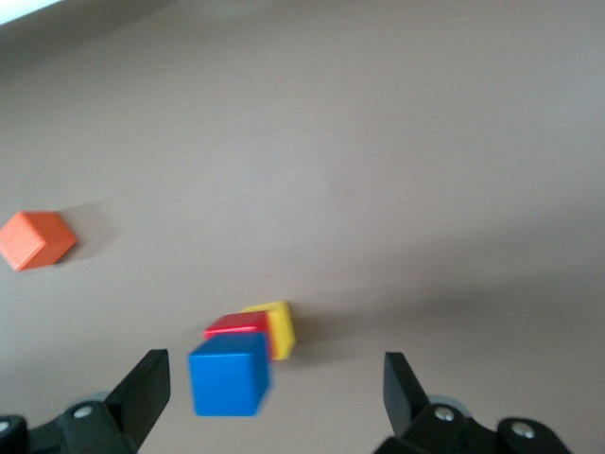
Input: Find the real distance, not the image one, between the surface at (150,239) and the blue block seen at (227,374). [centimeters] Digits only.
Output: 22.7
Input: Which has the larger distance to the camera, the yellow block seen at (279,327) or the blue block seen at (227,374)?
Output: yellow block
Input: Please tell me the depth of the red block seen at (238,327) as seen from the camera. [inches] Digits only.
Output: 12.4
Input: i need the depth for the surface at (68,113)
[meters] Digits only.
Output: 0.439
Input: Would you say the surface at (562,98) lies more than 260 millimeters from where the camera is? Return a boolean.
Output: True
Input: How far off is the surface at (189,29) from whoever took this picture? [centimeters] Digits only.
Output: 41.0
